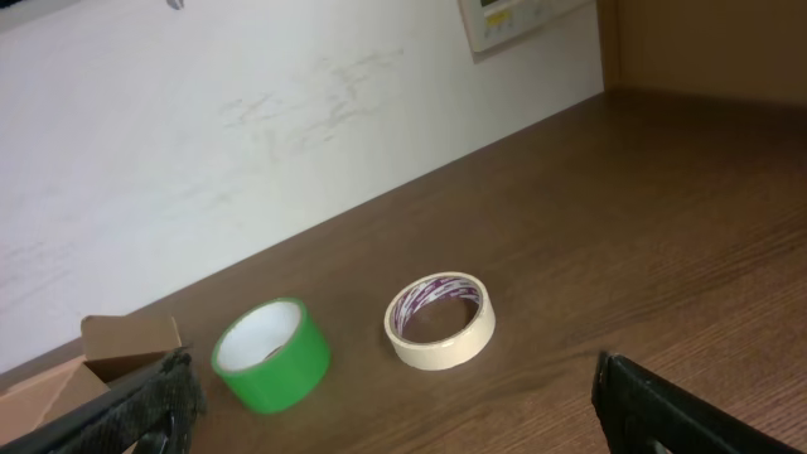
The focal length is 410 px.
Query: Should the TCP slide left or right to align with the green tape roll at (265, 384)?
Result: left
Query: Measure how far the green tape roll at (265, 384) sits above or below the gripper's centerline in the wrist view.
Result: down by 17.7 centimetres
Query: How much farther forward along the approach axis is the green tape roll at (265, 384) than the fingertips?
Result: 16.9 centimetres
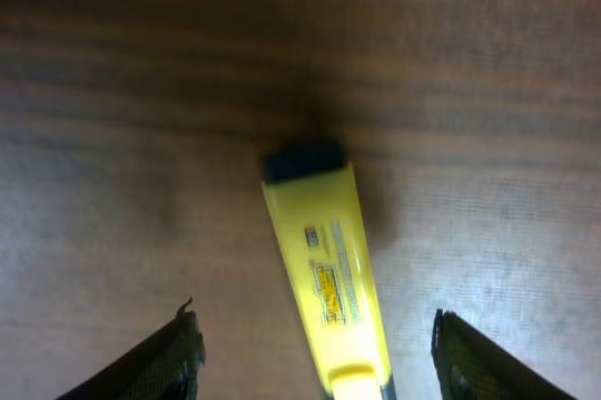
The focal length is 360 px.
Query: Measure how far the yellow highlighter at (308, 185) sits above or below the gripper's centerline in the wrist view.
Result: up by 3.5 centimetres
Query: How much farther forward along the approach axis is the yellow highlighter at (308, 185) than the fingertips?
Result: 1.7 centimetres
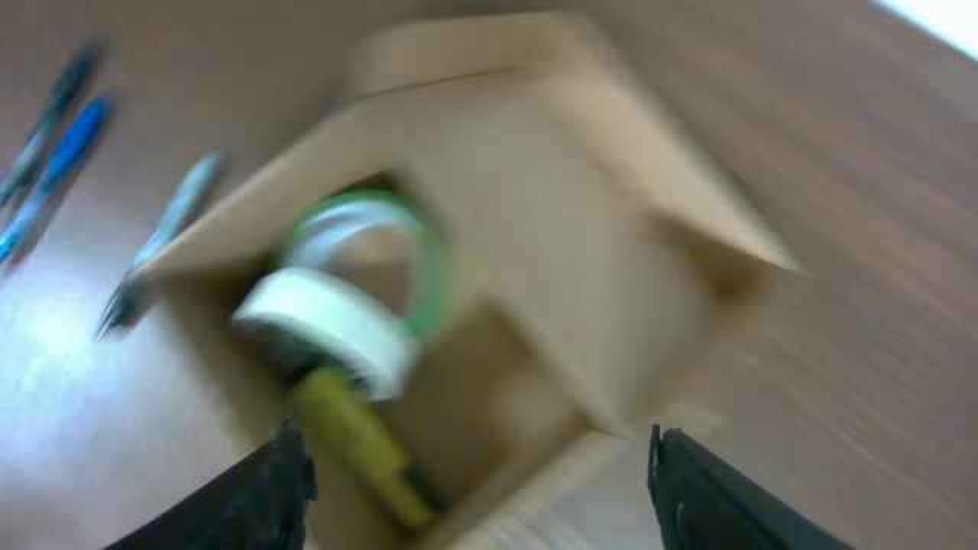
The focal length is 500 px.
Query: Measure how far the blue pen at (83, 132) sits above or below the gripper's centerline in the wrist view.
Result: up by 1.7 centimetres
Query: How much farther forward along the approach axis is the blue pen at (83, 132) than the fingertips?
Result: 29.2 centimetres
